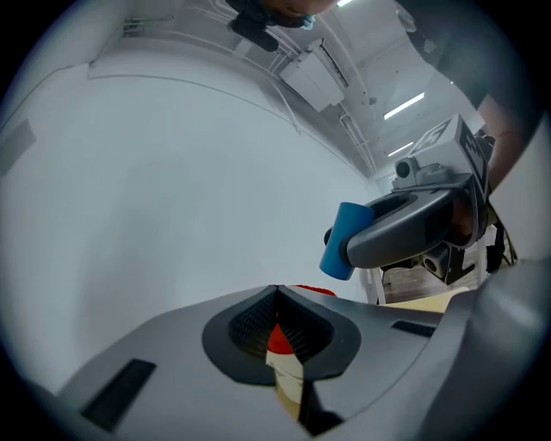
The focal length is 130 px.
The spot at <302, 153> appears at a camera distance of 0.98 metres.
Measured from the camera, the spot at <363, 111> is 2.04 metres away.
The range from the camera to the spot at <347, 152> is 3.00 metres.
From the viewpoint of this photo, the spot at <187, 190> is 0.35 metres away.
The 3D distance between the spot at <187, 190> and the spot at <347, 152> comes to 3.86 metres.
